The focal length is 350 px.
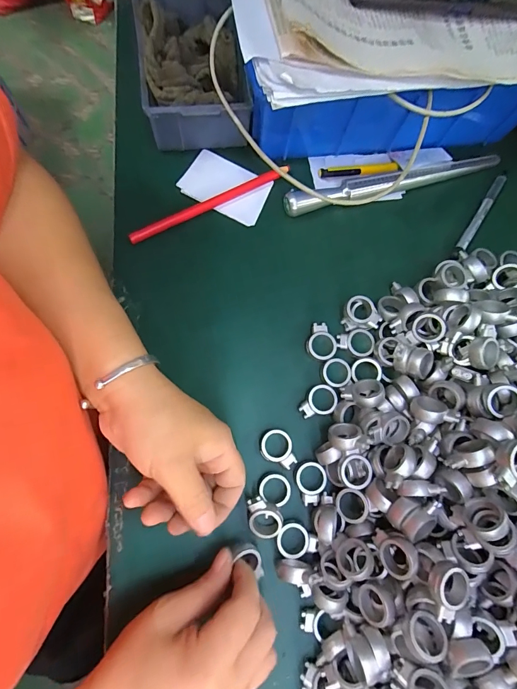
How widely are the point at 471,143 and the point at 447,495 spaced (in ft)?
1.168

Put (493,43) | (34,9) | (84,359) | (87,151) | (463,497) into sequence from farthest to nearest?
(34,9)
(87,151)
(493,43)
(463,497)
(84,359)

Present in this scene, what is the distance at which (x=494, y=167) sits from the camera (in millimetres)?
367

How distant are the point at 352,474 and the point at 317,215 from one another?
0.242m

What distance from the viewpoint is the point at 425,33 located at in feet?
0.892

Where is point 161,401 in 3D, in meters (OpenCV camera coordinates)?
(-0.060, 0.035, 0.216)

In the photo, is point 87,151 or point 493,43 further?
point 87,151

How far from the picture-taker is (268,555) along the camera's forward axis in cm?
27.8

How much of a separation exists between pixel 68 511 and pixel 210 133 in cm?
33.5

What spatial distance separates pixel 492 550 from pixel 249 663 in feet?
0.565

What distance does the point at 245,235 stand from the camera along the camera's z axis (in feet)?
1.114

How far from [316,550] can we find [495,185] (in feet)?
1.295

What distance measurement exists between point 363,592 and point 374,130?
39.9 cm

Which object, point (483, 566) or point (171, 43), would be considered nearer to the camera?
point (483, 566)

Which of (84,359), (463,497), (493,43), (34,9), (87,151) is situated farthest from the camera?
(34,9)

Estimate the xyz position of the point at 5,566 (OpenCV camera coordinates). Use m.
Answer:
(-0.130, 0.114, 0.180)

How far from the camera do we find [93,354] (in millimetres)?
222

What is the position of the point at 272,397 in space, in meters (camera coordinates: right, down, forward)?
(0.012, 0.046, 0.306)

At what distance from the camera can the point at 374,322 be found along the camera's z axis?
312mm

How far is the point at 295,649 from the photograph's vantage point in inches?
10.55

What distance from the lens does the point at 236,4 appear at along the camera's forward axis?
0.905 ft

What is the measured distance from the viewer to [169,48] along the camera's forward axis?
298 mm

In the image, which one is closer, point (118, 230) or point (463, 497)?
point (463, 497)
